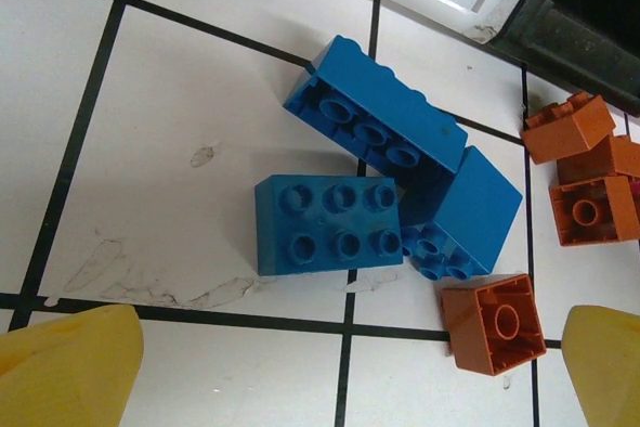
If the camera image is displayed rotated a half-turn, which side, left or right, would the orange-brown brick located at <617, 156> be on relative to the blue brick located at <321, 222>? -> left
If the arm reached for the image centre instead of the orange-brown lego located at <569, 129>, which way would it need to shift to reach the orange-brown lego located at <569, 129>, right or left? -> right
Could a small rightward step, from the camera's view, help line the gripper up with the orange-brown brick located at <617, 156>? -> yes
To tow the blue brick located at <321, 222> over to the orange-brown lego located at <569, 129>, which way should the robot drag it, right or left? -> right
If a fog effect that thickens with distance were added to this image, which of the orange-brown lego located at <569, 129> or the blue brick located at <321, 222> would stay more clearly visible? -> the blue brick
